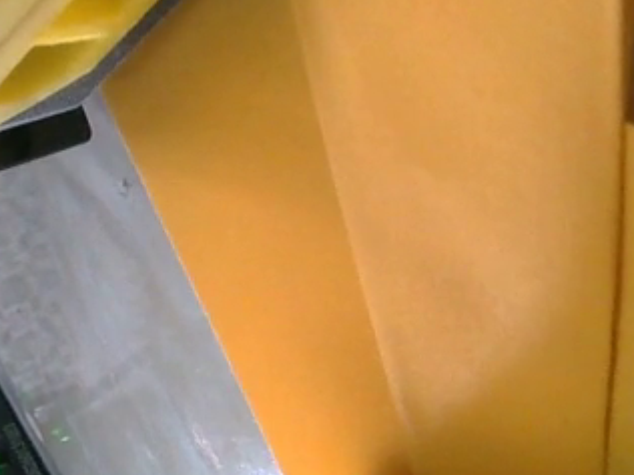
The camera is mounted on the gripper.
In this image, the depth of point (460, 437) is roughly 8.1 centimetres.
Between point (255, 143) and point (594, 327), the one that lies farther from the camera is point (255, 143).
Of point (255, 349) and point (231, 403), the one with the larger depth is point (231, 403).
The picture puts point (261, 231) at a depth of 10.0 centimetres.
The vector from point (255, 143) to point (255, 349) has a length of 3.3 centimetres.
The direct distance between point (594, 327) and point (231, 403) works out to 8.6 centimetres.
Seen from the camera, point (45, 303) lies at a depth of 25.0 centimetres.
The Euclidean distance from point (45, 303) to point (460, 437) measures 19.6 centimetres.
